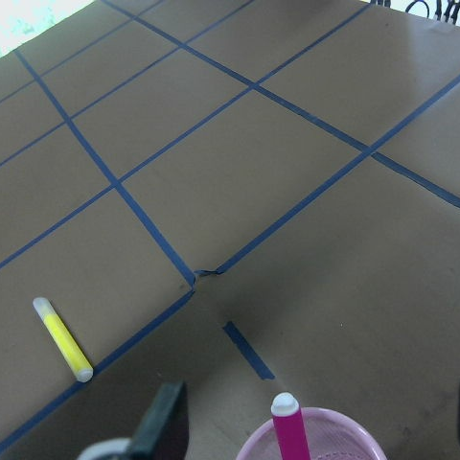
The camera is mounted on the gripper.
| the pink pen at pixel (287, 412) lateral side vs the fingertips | left |
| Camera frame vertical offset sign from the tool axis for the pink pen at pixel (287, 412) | down |
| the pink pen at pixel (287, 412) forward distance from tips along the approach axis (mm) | 75 |
